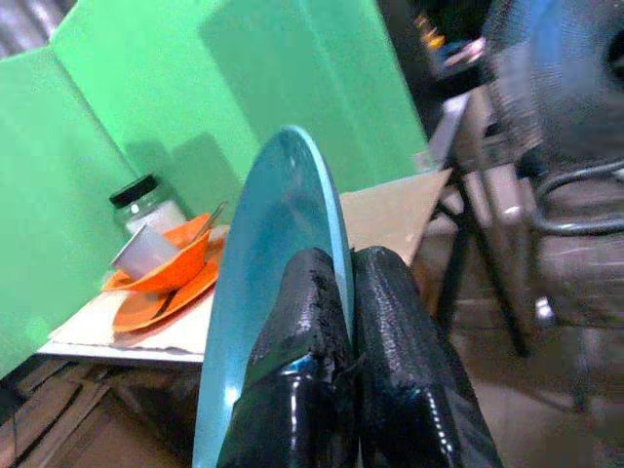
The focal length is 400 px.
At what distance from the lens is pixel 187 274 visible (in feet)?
1.895

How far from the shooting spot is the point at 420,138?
522 millimetres

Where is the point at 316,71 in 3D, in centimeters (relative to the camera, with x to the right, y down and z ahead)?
(0.6, -21.8, 53.5)

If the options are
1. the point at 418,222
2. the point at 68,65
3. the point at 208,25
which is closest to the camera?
the point at 418,222

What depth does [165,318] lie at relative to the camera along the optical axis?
1.777 ft

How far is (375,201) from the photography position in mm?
543

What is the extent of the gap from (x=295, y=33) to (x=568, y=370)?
35.99 inches

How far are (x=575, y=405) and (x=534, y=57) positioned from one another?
27.87 inches

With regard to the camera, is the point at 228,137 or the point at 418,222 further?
the point at 228,137

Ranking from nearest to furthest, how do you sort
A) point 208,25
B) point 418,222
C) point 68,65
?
1. point 418,222
2. point 208,25
3. point 68,65

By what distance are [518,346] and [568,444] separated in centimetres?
22.8

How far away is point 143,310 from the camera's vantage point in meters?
0.599

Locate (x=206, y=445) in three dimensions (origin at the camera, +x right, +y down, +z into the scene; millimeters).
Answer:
(-61, 123, 229)

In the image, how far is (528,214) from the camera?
82.2cm

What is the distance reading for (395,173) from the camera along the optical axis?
0.567 m

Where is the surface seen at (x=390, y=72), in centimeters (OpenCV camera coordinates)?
(9.8, -19.9, 49.0)

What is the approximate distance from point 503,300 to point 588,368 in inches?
8.67

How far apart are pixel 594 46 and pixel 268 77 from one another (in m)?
0.482

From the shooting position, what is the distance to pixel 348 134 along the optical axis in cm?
56.6

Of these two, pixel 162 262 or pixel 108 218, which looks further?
pixel 108 218

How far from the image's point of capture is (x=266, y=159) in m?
0.197

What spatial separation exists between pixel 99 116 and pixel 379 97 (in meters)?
0.617

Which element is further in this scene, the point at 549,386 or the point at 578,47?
the point at 549,386
